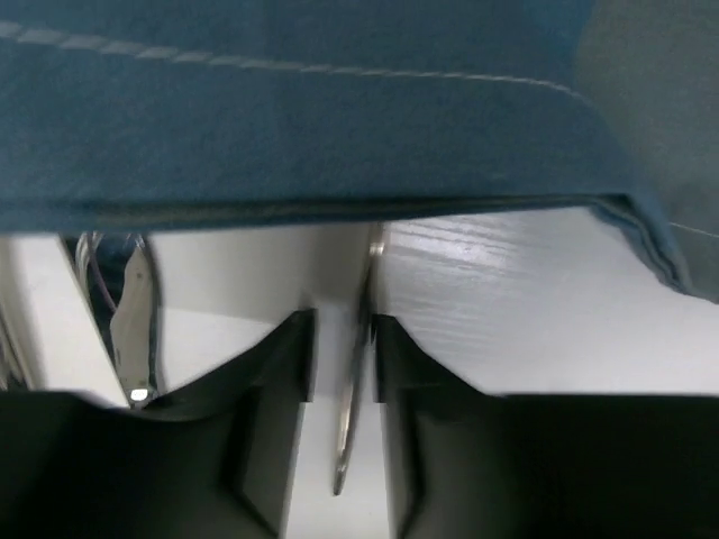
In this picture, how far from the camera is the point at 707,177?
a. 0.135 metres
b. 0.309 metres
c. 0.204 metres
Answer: a. 0.135 metres
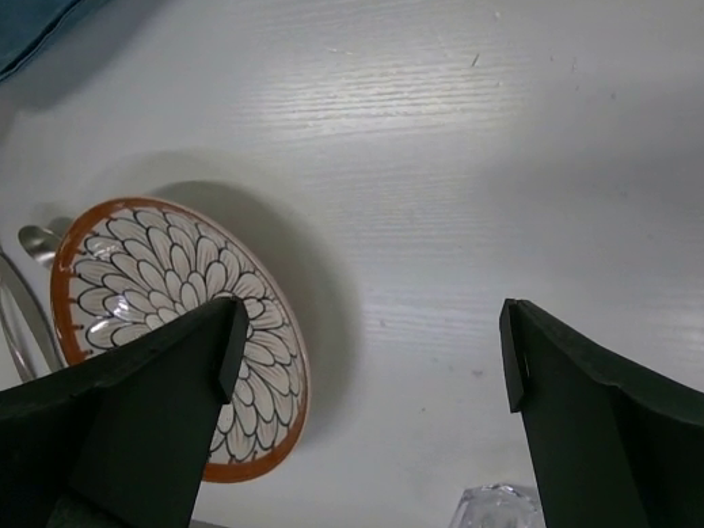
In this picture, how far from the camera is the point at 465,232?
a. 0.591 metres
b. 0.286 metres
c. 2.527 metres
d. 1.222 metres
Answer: b. 0.286 metres
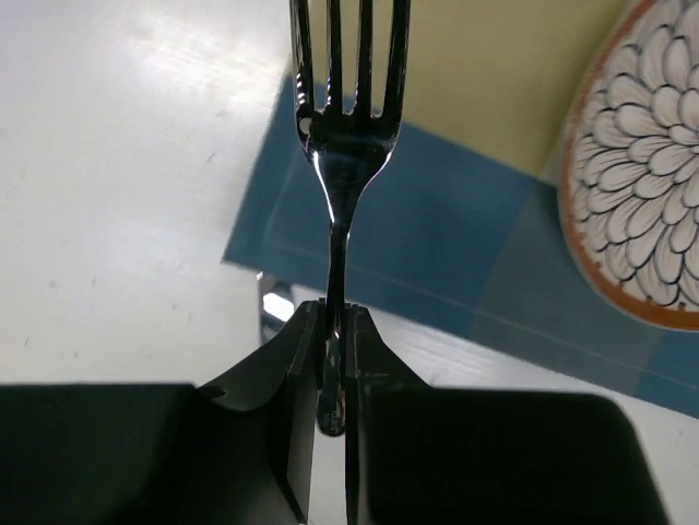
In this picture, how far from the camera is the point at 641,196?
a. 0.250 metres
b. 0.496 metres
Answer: a. 0.250 metres
